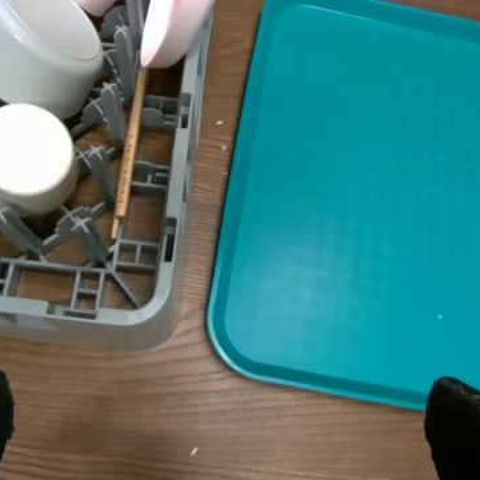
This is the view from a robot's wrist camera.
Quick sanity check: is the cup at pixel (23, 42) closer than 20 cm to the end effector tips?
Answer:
No.
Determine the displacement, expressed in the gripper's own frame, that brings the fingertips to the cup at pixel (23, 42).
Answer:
12.9 cm to the left, 6.6 cm up, 23.7 cm forward.
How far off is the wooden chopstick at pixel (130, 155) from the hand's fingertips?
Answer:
28.6 cm.
